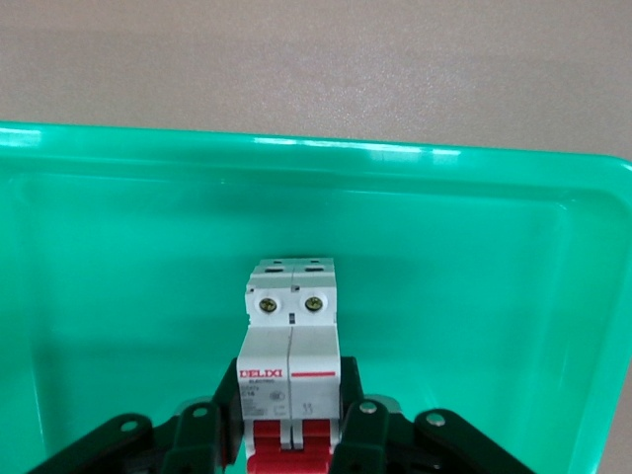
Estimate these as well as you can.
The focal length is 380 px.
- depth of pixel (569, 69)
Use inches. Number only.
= 6.8
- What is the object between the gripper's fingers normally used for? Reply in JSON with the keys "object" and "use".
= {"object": "circuit breaker", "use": "cutting off the electricity to a circuit when there is an overload or a fault"}
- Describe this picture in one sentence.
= A black two-fingered gripper holds a white DELIXI circuit breaker with a red switch over a shiny green plastic tray on a greyish-brown surface.
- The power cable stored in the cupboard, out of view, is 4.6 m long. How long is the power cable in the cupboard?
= 4.6 m
